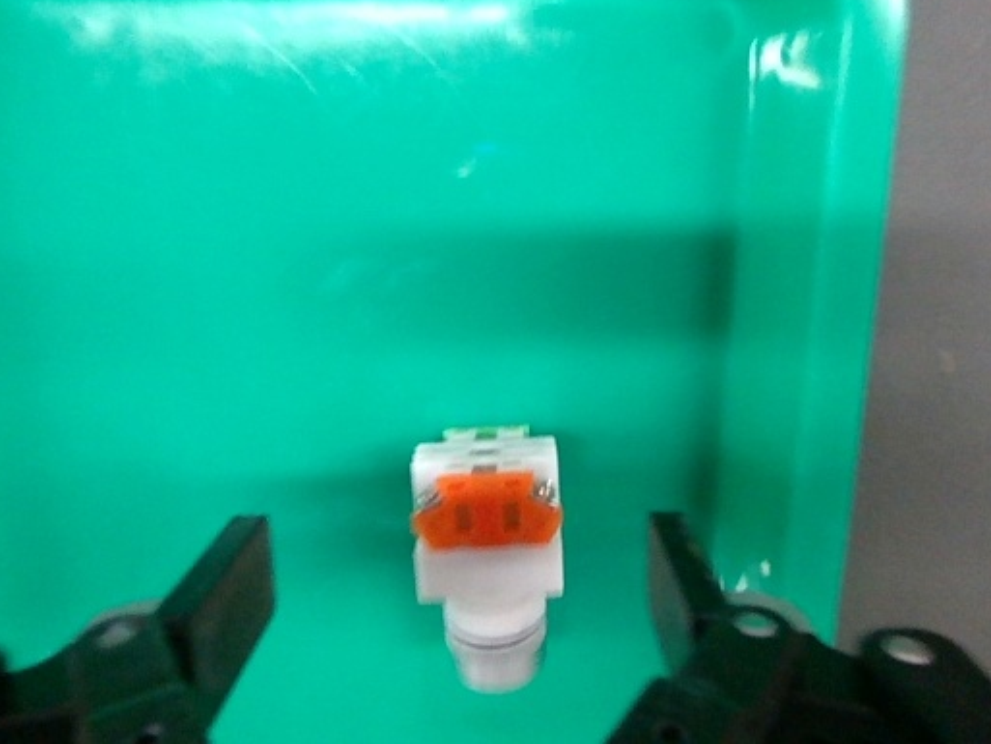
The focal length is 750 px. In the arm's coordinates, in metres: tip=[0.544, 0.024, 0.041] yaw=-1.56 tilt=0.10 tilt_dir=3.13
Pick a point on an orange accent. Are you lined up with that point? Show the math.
Orange accent: pixel (487, 511)
Spot straight below the gripper: (465, 531)
Offset right in the picture ≈ 0.006 m
Offset up in the picture ≈ 0.005 m
Picture right, in the arm's axes = (cos(yaw), sin(yaw)) = (cos(-1.56), sin(-1.56)) = (0.011, -1.000)
Picture up, in the arm's axes = (-sin(yaw), cos(yaw)) = (1.000, 0.011)
Move = offset right · picture right + offset up · picture up = 0.006 · (0.011, -1.000) + 0.005 · (1.000, 0.011) = (0.005, -0.006) m
New position = tip + move = (0.544, 0.024) + (0.005, -0.006) = (0.549, 0.018) m
Length of the move = √(0.005² + (-0.006)²) = 0.008 m
Lined up (within 0.02 m)? 0.008 < 0.02, so yes
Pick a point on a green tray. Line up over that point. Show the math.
Green tray: pixel (306, 155)
Spot straight below the gripper: (465, 531)
Offset right in the picture ≈ -0.039 m
Offset up in the picture ≈ 0.090 m
Picture right, in the arm's axes = (cos(yaw), sin(yaw)) = (cos(-1.56), sin(-1.56)) = (0.011, -1.000)
Picture up, in the arm's axes = (-sin(yaw), cos(yaw)) = (1.000, 0.011)
Move = offset right · picture right + offset up · picture up = -0.039 · (0.011, -1.000) + 0.090 · (1.000, 0.011) = (0.090, 0.040) m
New position = tip + move = (0.544, 0.024) + (0.090, 0.040) = (0.634, 0.064) m
Length of the move = √(0.090² + 0.040²) = 0.098 m
Already lined up (within 0.02 m)? 0.098 ≥ 0.02, so no
